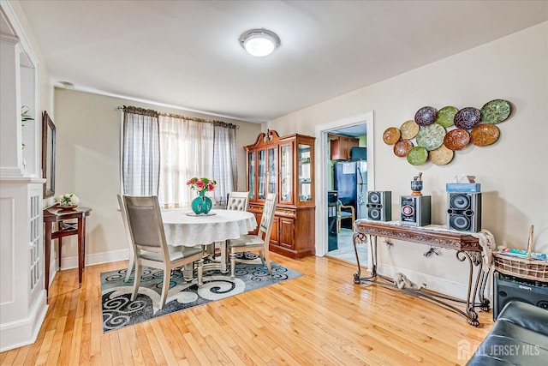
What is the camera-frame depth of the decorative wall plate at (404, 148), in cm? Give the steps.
Opposite edges: (408, 139), (396, 156)
Actual size parallel to the image plane: about 24.4 cm
Size in the image = sqrt((408 - 396)^2 + (156 - 139)^2) = 21 px
Focal length: about 260 px
Depth = focal length * actual size / size in the image = 260 * 24.4 / 21 = 302.1 cm
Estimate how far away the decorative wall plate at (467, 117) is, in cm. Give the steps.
Opposite edges: (453, 118), (481, 118)
Actual size parallel to the image plane: about 26.8 cm
Size in the image = 481 - 453 = 28 px
Depth = focal length * actual size / size in the image = 260 * 26.8 / 28 = 248.9 cm
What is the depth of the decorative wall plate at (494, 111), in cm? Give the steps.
Opposite edges: (479, 110), (512, 110)
Actual size parallel to the image plane: about 30.1 cm
Size in the image = 512 - 479 = 33 px
Depth = focal length * actual size / size in the image = 260 * 30.1 / 33 = 237.2 cm
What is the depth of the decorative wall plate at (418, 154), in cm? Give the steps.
Opposite edges: (406, 156), (428, 156)
Actual size parallel to the image plane: about 25.0 cm
Size in the image = 428 - 406 = 22 px
Depth = focal length * actual size / size in the image = 260 * 25.0 / 22 = 295.5 cm
